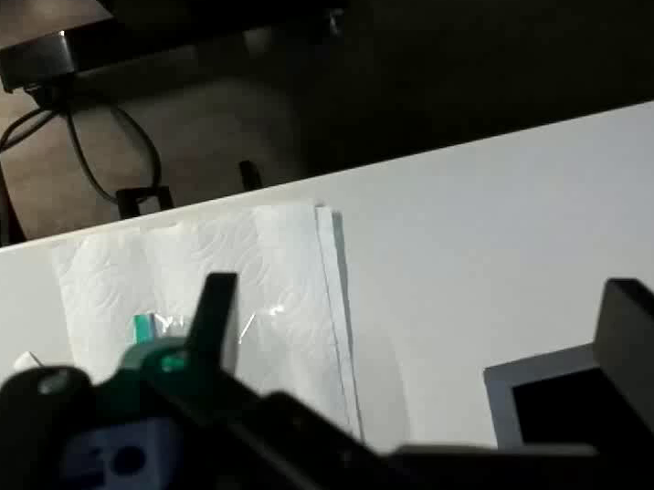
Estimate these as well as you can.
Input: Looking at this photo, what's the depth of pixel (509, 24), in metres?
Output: The camera is 1.289m from pixel (509, 24).
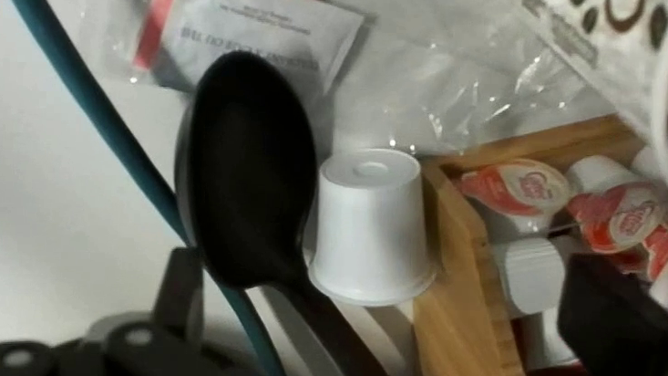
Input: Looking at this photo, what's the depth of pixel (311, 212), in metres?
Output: The camera is 0.263m from pixel (311, 212).
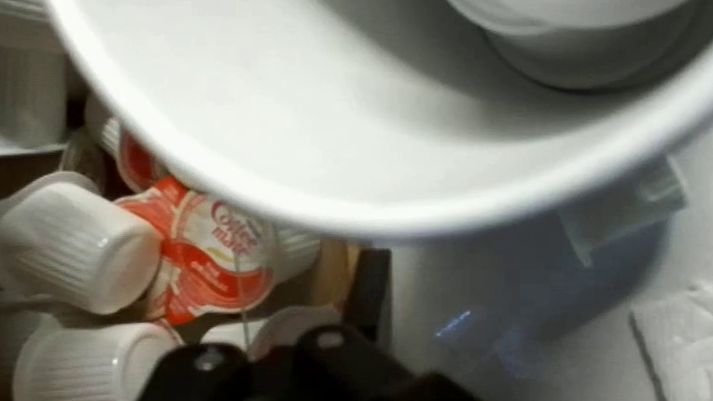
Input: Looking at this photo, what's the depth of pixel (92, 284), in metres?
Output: The camera is 0.178m from pixel (92, 284).
